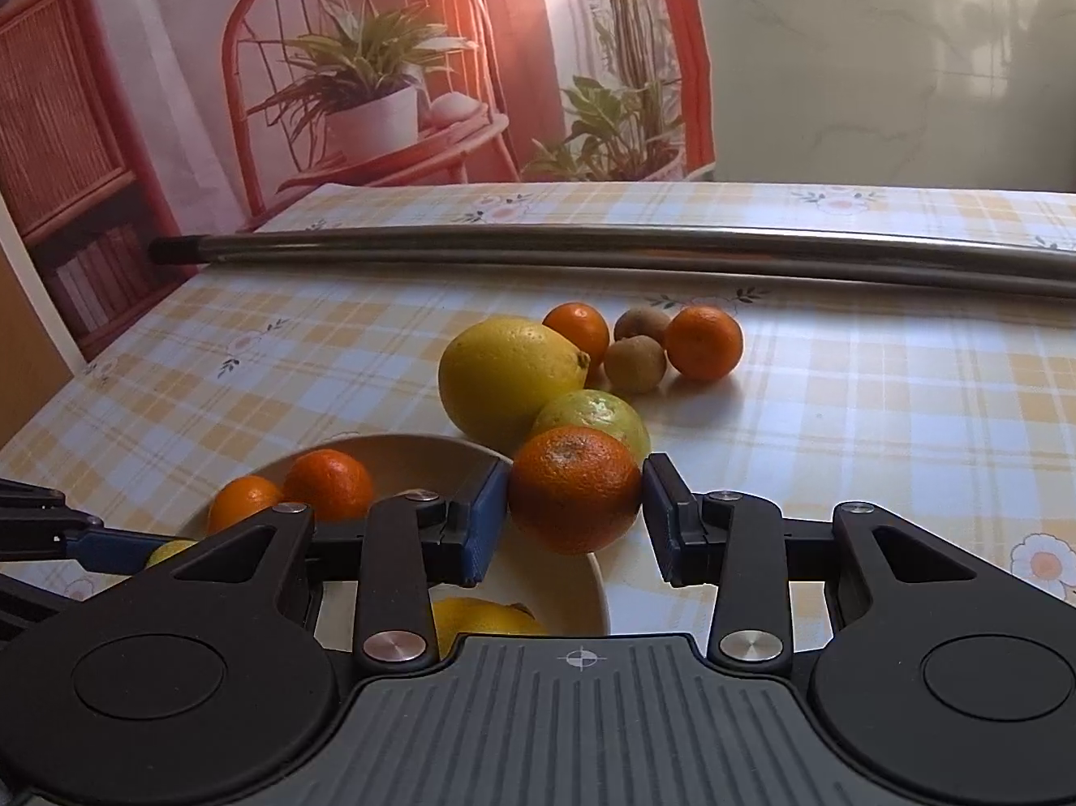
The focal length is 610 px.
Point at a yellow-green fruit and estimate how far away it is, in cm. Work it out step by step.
Pixel: (505, 366)
Edge pixels: (455, 423), (552, 330)
Size in pixels = √((552 − 455)² + (423 − 330)²) = 134 px
True size ≈ 5.7 cm
Depth = focal length × true size / size in pixels = 610 × 5.7 / 134 = 25.9 cm
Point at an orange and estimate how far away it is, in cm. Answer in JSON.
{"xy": [577, 482], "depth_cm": 12.4}
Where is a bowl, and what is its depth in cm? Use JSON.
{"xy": [559, 589], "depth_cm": 18.7}
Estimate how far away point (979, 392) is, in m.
0.233
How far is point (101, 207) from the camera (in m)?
0.580
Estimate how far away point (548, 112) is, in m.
0.980
